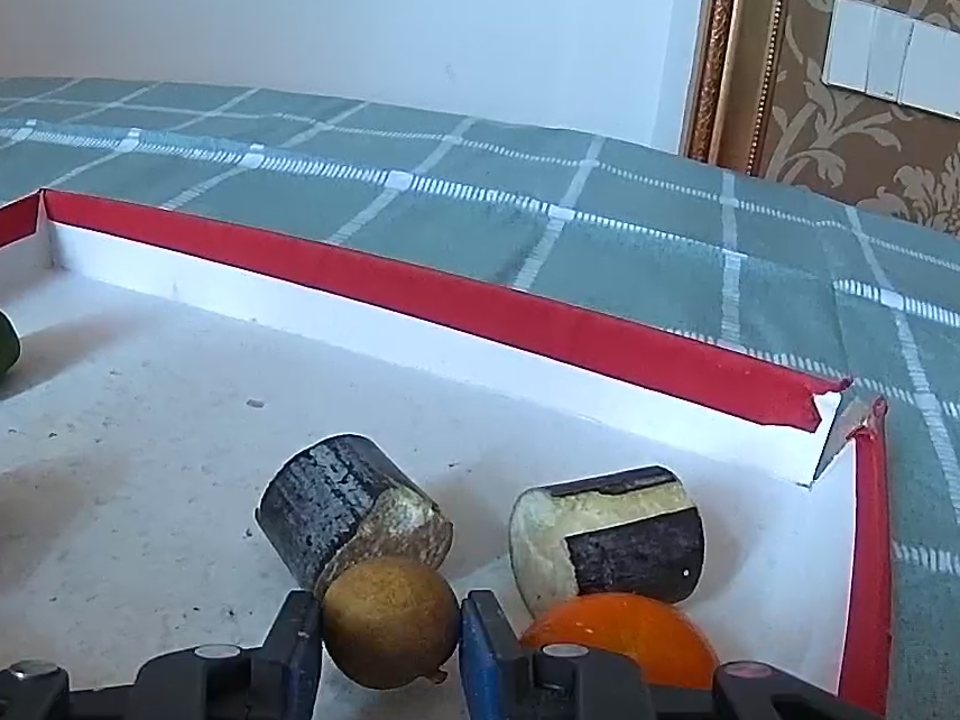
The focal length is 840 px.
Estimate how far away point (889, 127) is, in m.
0.696
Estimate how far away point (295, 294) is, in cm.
29.0
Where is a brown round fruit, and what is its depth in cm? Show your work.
Pixel: (387, 608)
Edges: (387, 557), (394, 687)
Apparent size = sqrt((394 - 387)^2 + (687 - 557)^2) = 130 px
Real size: about 2.1 cm
Depth = focal length * real size / apparent size = 840 * 2.1 / 130 = 13.6 cm
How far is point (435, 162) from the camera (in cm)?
48.7
